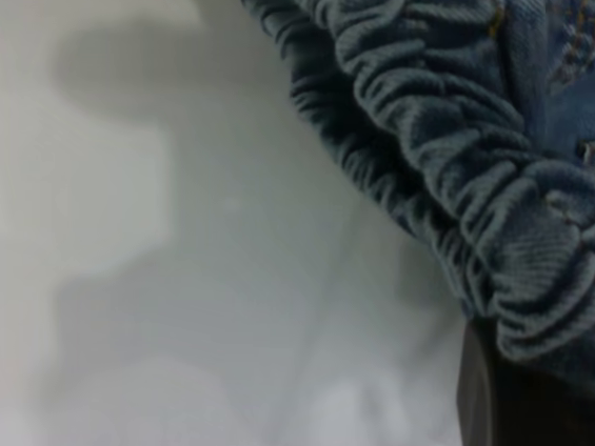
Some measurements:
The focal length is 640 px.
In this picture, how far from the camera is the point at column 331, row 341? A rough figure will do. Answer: Somewhere near 256 millimetres.
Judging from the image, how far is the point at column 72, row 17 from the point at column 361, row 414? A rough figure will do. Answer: About 185 millimetres, straight-line.
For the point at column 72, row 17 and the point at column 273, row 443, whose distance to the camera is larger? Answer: It's the point at column 273, row 443.
